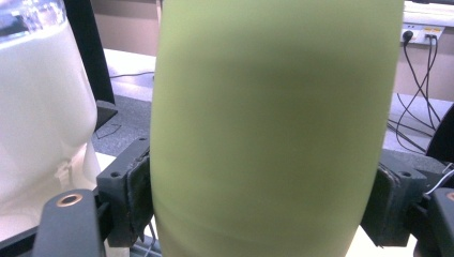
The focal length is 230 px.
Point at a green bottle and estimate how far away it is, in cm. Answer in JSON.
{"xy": [276, 67], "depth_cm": 4.7}
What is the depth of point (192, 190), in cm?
6.2
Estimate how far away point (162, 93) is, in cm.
6.1
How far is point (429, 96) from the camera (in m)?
1.21
